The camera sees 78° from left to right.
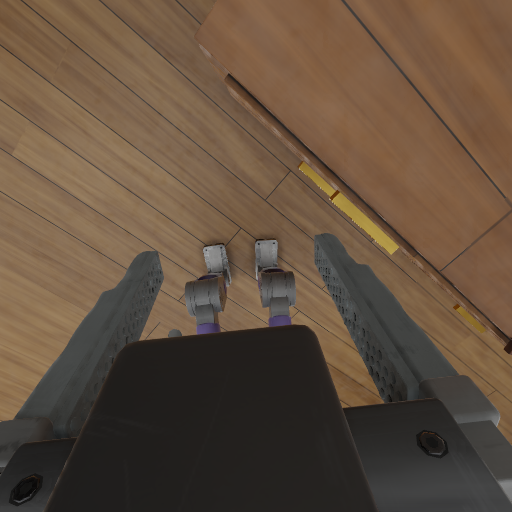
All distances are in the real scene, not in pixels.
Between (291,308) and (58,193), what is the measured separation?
1.002 metres

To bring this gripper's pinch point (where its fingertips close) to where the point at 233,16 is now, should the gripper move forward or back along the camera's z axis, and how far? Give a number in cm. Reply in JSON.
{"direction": "forward", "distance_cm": 14.5}

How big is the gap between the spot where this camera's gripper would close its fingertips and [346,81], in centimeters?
27.9

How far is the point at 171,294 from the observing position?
1325 millimetres

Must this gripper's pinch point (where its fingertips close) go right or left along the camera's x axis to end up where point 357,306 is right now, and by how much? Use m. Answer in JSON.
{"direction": "right", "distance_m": 0.044}

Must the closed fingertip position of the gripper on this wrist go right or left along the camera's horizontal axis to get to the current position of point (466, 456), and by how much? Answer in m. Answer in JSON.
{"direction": "right", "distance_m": 0.043}

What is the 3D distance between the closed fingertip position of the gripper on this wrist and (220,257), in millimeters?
1064

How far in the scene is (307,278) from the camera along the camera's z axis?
1331 millimetres

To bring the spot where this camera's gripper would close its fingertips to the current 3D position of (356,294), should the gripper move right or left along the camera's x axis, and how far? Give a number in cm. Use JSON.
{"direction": "right", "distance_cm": 4.5}

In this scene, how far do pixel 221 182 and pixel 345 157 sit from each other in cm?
80.6

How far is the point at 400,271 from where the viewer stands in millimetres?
1344

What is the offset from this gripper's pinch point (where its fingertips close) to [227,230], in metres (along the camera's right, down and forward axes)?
(-0.100, -0.098, 1.049)

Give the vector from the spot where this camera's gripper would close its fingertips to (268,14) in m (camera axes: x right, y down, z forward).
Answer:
(0.022, -0.239, 0.146)

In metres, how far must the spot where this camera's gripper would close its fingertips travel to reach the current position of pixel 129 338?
0.071

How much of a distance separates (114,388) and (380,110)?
0.398 m

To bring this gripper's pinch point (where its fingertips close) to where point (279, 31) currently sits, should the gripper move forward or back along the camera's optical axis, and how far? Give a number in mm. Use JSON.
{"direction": "forward", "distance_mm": 152}

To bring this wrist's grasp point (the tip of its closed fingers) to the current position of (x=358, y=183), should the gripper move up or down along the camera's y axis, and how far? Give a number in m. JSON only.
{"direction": "up", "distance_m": 0.090}

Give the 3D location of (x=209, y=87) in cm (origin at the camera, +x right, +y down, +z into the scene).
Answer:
(-14.7, -53.4, 100.6)

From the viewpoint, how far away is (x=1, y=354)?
4.612 feet

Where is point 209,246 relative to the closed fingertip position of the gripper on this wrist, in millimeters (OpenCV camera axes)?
(-169, -37, 1048)
